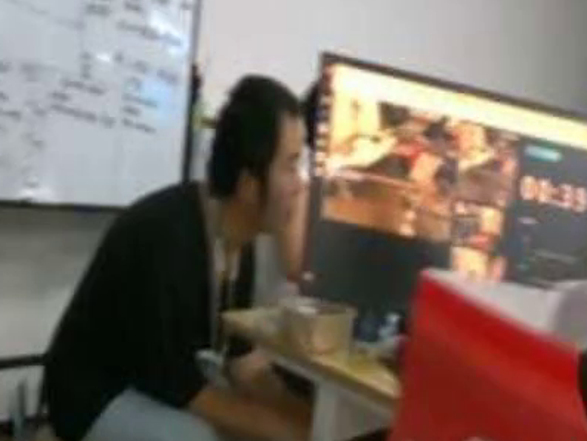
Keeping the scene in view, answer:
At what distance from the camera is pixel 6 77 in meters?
2.333

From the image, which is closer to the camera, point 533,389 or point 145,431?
point 533,389

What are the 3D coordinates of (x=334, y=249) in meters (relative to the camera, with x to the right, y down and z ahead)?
(0.077, 0.046, 1.412)

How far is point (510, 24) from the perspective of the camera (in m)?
4.995

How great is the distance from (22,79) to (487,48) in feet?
10.686

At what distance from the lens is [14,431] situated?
2638 millimetres

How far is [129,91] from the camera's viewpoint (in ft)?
8.880

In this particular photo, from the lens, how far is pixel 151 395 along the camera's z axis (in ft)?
5.401

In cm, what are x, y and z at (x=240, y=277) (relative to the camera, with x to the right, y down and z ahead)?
(-13.7, 11.1, 181.7)

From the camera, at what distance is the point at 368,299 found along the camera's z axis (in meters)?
1.425

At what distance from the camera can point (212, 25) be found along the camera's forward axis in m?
3.104

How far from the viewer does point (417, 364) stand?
1.224 ft

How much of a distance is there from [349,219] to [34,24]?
146.2cm

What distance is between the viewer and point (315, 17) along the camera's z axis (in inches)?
141.33

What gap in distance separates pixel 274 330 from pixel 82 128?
1334 millimetres

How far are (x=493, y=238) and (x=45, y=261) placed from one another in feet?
5.887

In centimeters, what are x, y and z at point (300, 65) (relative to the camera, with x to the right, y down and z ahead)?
(2.6, -54.4, 355.2)

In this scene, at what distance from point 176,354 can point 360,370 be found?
45.8cm

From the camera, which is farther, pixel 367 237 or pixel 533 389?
pixel 367 237

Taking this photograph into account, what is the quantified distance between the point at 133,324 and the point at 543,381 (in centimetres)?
142.8
